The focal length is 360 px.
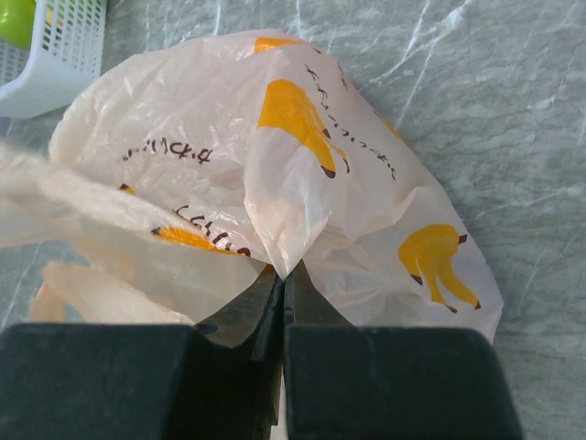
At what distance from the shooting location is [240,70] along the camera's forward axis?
0.194 meters

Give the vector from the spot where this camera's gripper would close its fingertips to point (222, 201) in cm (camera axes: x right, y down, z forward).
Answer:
(-2.7, -2.6, 0.1)

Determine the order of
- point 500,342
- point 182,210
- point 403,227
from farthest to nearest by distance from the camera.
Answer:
point 500,342, point 403,227, point 182,210

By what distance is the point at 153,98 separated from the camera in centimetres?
20.5

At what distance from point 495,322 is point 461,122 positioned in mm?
151

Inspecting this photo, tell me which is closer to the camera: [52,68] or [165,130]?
[165,130]

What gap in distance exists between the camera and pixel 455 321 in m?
0.211

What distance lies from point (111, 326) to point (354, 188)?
0.141 meters

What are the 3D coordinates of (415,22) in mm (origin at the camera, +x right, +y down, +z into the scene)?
(99, -169, 308)

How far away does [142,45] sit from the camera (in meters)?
0.484

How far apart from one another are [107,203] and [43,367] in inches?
5.42

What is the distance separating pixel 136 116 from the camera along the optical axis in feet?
0.659

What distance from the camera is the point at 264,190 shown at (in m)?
0.130

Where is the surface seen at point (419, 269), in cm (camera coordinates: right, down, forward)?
(6.9, 2.9, 20.6)

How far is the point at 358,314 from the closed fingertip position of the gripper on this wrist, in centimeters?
5.4

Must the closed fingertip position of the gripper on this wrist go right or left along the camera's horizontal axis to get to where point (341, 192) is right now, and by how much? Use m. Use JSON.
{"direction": "right", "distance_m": 0.023}

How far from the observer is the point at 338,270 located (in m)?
0.168

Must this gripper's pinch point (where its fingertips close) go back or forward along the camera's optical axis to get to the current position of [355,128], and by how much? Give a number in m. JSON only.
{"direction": "forward", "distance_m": 0.045}

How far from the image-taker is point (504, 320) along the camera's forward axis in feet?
0.819

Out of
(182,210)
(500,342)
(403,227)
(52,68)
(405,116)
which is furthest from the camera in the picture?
(52,68)

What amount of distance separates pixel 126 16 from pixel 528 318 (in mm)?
603

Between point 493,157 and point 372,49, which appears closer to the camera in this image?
point 493,157

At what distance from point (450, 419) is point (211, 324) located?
2.31 inches

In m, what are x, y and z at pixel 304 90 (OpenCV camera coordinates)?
(0.002, -0.061, 0.171)

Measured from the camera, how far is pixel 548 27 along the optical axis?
261 mm
